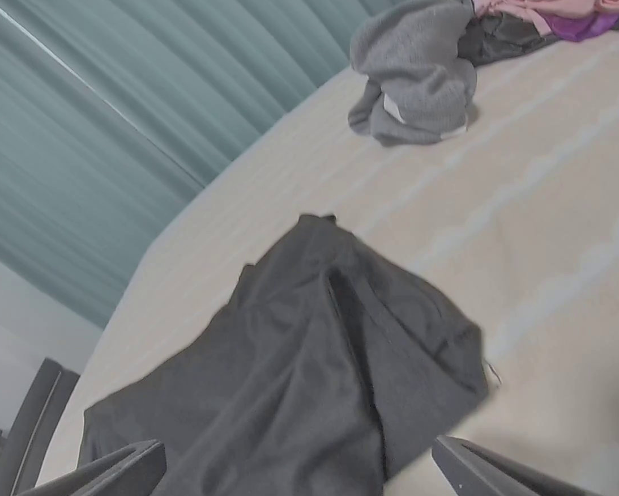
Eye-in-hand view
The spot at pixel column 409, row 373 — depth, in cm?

13.7 centimeters.

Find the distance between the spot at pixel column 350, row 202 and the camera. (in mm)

The camera is 301 millimeters from the spot at pixel column 350, row 202.

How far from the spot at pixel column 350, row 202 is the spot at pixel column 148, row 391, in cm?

I get 33.0 centimeters.

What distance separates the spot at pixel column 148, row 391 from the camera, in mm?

307 millimeters or so.

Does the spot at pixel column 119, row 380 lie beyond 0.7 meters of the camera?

no

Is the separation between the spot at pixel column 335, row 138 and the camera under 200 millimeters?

no

